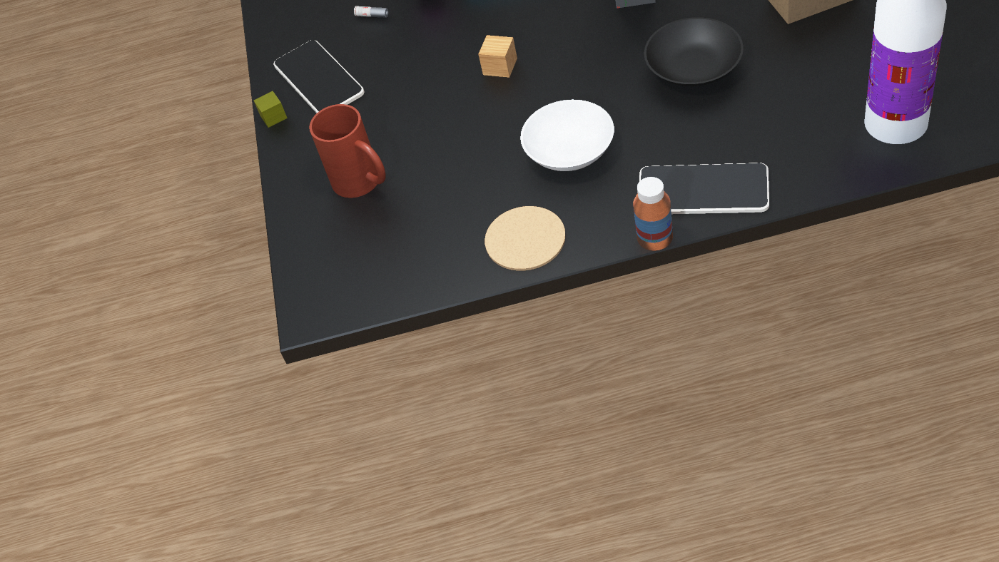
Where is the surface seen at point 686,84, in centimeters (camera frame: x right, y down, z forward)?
(24.2, -25.5, 160.1)

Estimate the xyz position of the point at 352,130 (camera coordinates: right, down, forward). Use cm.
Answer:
(-19.1, -19.5, 160.0)

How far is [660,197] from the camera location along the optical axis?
55.85 inches

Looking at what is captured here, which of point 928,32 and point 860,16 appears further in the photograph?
point 860,16

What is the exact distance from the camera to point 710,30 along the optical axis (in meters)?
1.671

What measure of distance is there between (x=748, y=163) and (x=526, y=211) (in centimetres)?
28.1

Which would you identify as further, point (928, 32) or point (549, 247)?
point (549, 247)

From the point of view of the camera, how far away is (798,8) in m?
1.665

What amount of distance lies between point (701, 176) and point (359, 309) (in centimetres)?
45.1

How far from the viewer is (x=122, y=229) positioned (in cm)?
260.4

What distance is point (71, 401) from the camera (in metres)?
2.343

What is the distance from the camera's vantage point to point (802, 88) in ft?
5.259

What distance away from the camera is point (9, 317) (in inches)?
98.42

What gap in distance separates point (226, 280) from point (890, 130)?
141.7cm

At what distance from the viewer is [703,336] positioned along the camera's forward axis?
2.206m

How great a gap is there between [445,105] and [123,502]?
99.7cm

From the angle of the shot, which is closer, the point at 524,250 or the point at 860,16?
the point at 524,250
